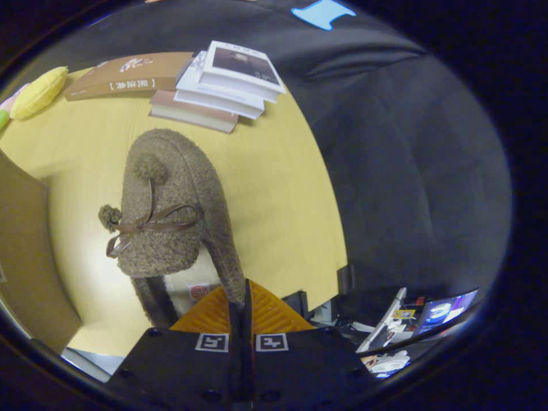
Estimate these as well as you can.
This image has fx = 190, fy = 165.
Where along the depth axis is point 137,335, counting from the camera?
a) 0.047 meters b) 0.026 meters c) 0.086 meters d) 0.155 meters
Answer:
d
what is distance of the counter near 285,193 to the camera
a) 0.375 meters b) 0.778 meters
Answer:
a
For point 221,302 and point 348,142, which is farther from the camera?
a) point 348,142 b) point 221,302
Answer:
a
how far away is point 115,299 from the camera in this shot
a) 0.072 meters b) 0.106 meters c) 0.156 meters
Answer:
c
